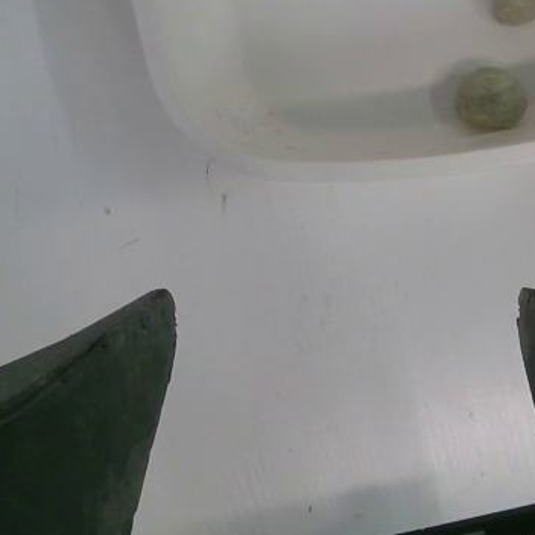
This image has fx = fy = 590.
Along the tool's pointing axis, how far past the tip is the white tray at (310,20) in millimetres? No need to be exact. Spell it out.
two hundred fourteen millimetres
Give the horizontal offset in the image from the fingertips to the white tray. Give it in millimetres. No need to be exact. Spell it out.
twenty millimetres left
